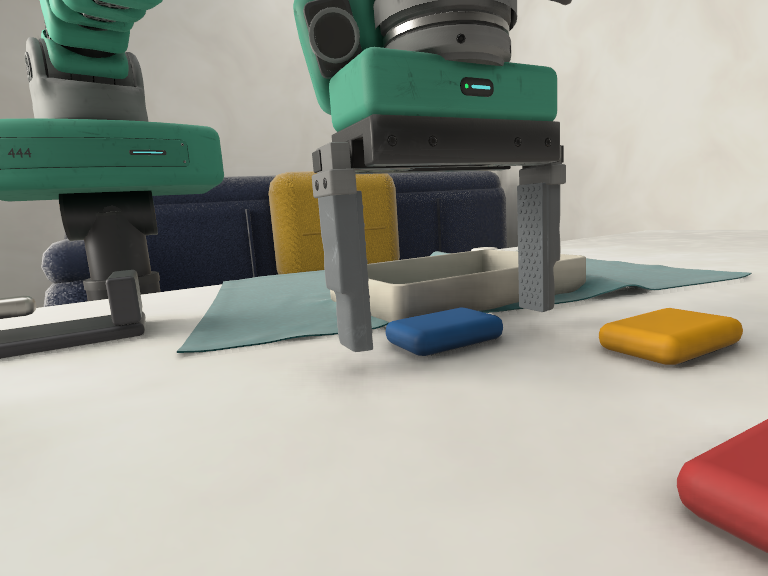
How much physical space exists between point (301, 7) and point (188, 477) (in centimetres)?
20.5

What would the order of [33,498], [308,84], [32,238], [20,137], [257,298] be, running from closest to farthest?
[33,498], [257,298], [20,137], [32,238], [308,84]

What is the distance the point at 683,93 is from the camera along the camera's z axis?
89.80 inches

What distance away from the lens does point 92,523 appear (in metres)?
0.12

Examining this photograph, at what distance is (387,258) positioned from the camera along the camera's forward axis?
8.452 feet

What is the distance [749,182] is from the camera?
208.4cm

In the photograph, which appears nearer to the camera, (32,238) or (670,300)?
(670,300)

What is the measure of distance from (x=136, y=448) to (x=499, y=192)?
317.3cm

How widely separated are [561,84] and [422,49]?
3.19 meters

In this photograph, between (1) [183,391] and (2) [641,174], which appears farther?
(2) [641,174]

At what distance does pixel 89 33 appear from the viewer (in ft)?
2.16

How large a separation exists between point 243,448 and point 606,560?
11.1 cm

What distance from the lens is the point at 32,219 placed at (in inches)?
86.83

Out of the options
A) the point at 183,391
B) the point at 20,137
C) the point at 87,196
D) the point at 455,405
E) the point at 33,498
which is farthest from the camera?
the point at 87,196

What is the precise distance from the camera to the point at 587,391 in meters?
0.18

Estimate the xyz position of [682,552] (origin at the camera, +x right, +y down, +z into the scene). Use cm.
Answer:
(6.4, 5.7, 9.6)

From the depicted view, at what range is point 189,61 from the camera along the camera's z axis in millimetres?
2437

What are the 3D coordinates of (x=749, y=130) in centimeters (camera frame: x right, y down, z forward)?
(168.1, -72.4, 205.7)

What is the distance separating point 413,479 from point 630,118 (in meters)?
2.97

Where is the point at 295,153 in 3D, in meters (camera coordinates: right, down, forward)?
(-0.546, -0.830, 2.760)

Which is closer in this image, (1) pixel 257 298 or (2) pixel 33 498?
(2) pixel 33 498

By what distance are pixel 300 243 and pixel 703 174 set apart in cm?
207.2

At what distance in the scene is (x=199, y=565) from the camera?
10.2cm
